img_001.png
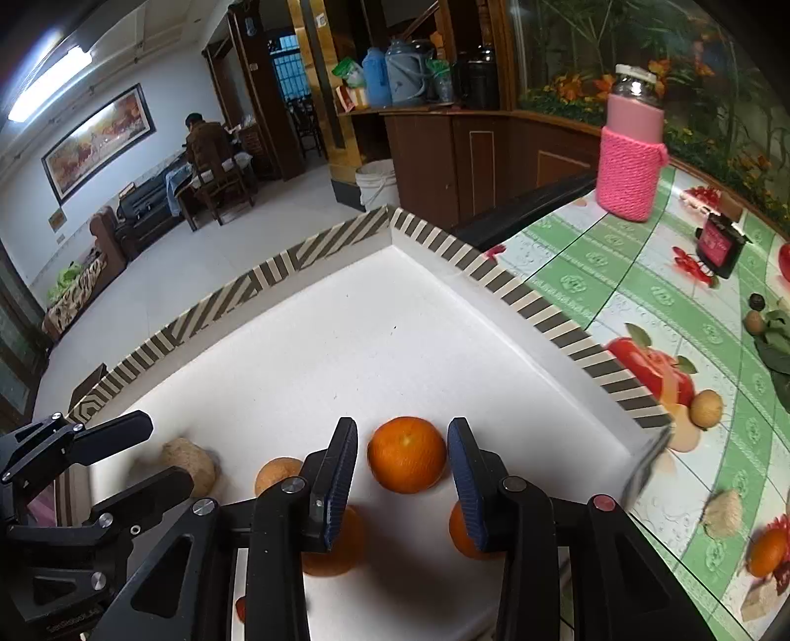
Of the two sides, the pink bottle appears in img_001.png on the right.
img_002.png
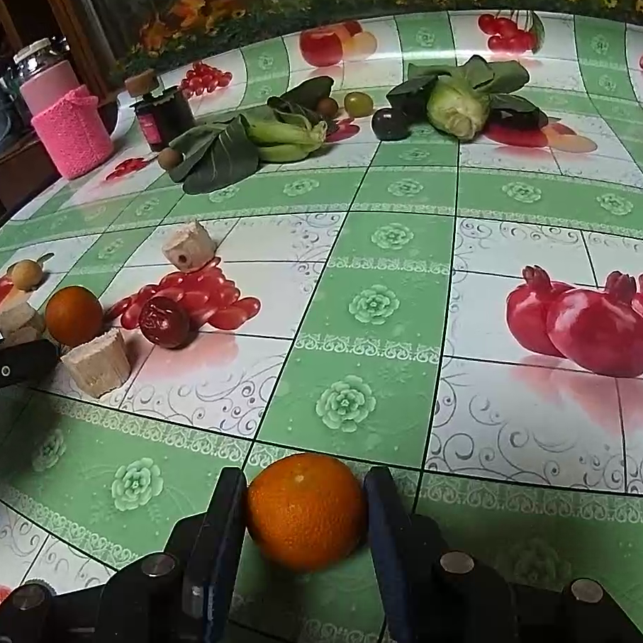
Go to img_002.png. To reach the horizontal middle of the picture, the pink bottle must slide right.
